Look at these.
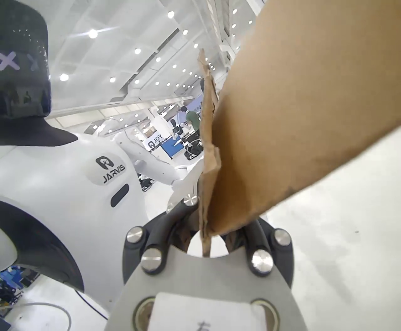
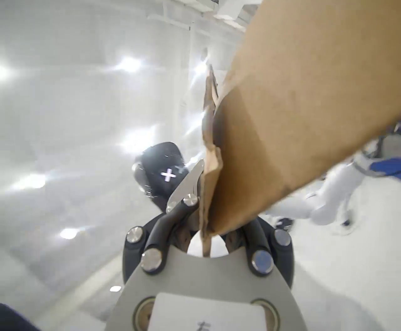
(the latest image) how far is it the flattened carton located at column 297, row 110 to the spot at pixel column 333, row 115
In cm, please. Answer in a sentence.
My estimate is 1 cm.
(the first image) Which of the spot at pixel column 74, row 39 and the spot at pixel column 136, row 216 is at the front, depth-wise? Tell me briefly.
The spot at pixel column 136, row 216, I think.
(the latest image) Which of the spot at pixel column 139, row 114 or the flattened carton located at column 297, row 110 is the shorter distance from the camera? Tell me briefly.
Going with the flattened carton located at column 297, row 110.
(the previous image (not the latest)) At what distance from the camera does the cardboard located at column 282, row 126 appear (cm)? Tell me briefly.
About 5 cm from the camera.
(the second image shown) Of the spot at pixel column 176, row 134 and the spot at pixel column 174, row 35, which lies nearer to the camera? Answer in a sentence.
The spot at pixel column 174, row 35 is nearer.
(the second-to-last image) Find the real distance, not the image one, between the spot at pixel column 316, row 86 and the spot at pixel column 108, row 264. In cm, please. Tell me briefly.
Somewhere around 41 cm.
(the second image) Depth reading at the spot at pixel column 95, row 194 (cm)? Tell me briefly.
Around 319 cm.
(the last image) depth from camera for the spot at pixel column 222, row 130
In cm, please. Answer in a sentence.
Its depth is about 8 cm.
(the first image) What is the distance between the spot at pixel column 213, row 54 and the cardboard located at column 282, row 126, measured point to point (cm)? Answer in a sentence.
My estimate is 770 cm.
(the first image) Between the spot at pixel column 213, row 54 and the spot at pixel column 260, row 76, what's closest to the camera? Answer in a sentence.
The nearer one is the spot at pixel column 260, row 76.
